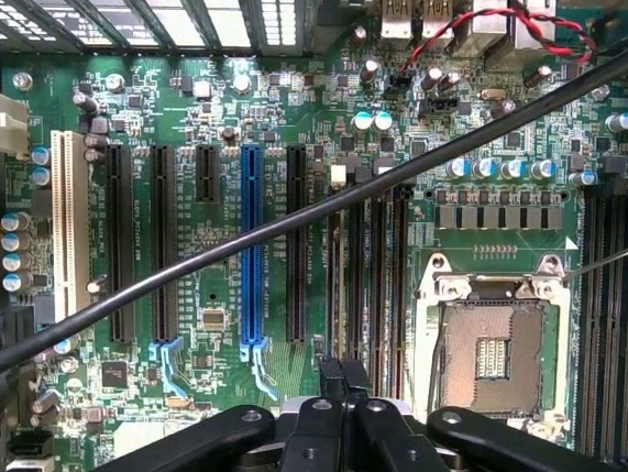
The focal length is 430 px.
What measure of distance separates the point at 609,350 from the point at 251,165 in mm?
194

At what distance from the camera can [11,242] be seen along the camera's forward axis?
19.0cm

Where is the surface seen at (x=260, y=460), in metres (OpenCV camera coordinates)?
(-0.012, 0.051, 0.097)

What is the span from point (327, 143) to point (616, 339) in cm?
17.1

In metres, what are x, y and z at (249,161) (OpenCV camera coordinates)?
(-0.029, -0.034, 0.195)

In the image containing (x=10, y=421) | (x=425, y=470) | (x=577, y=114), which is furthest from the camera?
(x=577, y=114)

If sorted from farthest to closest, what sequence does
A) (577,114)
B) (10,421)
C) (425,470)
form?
(577,114) → (10,421) → (425,470)

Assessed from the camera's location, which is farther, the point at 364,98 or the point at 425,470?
the point at 364,98

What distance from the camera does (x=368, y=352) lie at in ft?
0.677

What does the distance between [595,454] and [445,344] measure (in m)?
0.095

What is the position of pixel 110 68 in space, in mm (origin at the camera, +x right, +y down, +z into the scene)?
(-94, -77, 199)

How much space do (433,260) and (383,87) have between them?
0.085m

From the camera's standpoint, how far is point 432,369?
0.207 metres

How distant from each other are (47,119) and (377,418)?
0.636 ft

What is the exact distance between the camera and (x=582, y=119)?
209 mm

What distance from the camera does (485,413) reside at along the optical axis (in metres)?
0.209

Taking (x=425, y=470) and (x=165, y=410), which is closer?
(x=425, y=470)

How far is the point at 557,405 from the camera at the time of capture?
0.695 feet

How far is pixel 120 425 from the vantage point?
0.203 metres

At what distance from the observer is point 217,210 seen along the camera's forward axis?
20.3 cm

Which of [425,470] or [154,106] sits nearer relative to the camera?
[425,470]

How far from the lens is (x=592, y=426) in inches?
8.36

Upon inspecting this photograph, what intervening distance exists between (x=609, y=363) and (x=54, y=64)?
0.983 ft
